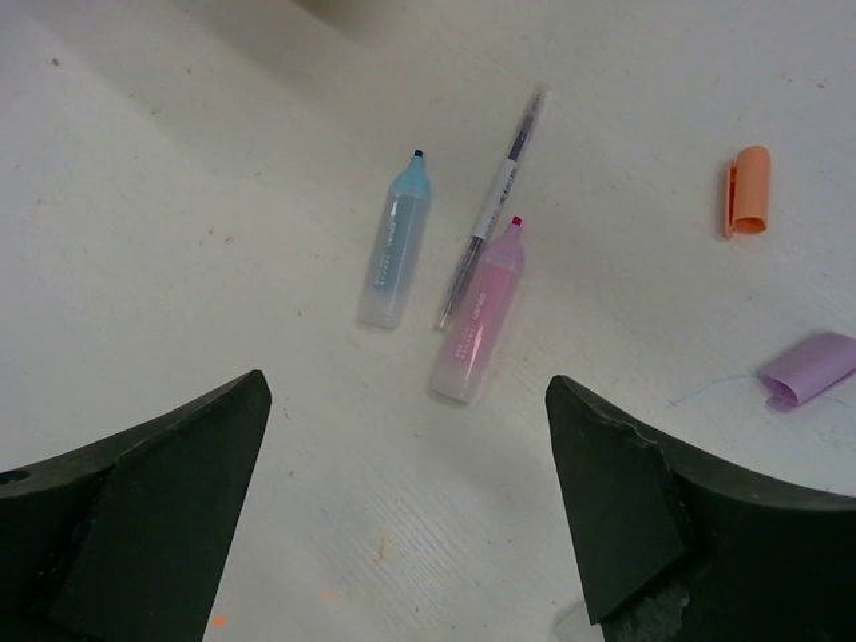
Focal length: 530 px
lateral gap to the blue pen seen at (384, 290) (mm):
left by 18
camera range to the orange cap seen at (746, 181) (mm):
259
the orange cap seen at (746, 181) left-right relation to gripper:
right
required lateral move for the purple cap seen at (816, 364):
right
